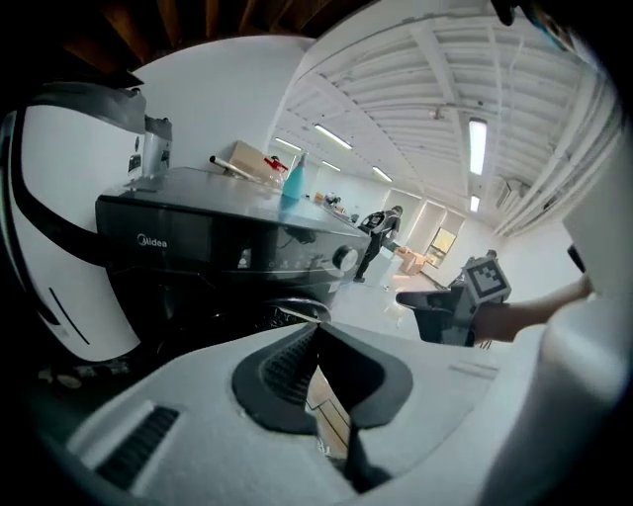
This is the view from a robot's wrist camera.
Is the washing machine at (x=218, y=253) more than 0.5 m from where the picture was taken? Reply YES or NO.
NO
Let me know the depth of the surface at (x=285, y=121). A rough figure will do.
From the viewpoint of this photo, the surface at (x=285, y=121) is 3.6 m away.
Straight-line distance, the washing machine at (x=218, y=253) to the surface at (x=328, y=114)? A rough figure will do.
The distance of the washing machine at (x=218, y=253) from the surface at (x=328, y=114) is about 4.0 m.
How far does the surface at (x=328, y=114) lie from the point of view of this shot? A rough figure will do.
The camera's distance to the surface at (x=328, y=114) comes out to 2.7 m.
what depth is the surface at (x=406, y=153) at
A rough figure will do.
From where the picture was taken, the surface at (x=406, y=153) is about 3.0 m away.
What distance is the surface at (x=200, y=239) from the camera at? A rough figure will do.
The distance between the lens and the surface at (x=200, y=239) is 0.2 m.
